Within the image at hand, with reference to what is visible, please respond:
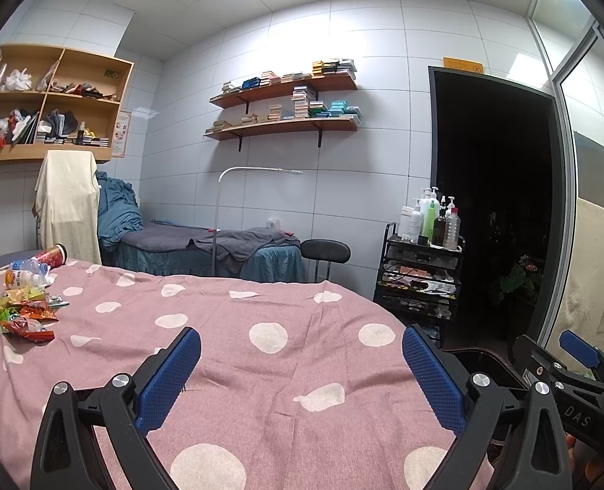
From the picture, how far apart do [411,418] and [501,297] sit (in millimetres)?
2232

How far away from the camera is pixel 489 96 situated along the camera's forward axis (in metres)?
1.153

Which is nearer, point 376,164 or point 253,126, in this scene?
point 376,164

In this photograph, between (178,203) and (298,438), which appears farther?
(178,203)

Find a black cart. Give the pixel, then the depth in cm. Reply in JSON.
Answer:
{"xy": [420, 268], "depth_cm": 95.3}

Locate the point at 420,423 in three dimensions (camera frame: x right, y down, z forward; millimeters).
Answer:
(125, 187, 194)

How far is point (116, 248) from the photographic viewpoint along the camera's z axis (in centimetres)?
155.9

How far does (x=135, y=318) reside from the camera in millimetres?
428

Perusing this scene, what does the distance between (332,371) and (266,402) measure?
15.5 centimetres

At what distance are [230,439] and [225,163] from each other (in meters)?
2.114

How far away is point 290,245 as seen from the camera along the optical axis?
1.480 m

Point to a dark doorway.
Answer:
[494,187]

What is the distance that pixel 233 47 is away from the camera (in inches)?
75.29

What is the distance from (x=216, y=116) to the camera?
2027 millimetres

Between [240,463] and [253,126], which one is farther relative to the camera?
[253,126]

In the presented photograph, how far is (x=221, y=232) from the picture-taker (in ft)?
4.359

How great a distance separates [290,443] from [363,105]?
177.0cm

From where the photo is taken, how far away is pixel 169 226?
2.062 m

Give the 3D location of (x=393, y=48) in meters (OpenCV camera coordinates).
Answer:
(0.656, -1.433, 1.323)
